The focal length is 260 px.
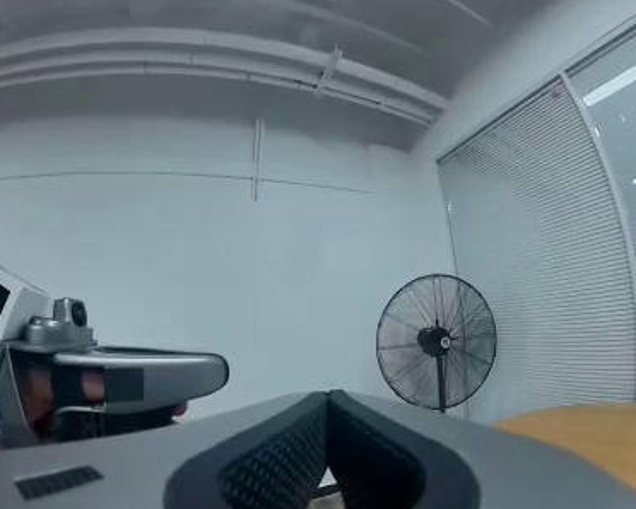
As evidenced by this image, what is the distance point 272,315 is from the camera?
1.653m

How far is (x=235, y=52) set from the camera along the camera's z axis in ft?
4.679

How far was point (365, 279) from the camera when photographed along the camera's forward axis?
1922 mm

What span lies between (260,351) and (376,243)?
3.899ft

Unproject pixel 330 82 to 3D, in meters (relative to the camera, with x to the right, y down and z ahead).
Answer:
(0.088, -1.250, 1.696)

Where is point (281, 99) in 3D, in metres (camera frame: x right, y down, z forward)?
(-0.325, -1.360, 2.089)

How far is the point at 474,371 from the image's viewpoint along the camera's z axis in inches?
52.70

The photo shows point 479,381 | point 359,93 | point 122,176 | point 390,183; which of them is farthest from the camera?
point 390,183

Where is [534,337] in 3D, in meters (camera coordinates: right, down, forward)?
(1.287, 0.482, 1.221)

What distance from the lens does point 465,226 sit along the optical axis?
178.9 centimetres

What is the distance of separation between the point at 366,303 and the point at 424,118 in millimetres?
1688

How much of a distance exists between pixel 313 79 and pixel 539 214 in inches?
67.68

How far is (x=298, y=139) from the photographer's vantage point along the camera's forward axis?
203.9cm

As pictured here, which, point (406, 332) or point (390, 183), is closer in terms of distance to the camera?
point (406, 332)

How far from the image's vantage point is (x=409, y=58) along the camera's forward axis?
2204mm

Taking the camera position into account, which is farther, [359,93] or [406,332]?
[359,93]

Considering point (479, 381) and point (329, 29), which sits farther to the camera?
point (329, 29)

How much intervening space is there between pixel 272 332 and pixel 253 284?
337 millimetres

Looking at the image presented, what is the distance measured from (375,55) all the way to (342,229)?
6.001 feet

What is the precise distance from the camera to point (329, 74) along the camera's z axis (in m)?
1.578

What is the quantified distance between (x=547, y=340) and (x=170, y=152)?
8.952 feet

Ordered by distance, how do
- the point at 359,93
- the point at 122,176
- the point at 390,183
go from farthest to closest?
the point at 390,183
the point at 359,93
the point at 122,176

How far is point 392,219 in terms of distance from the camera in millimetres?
2134
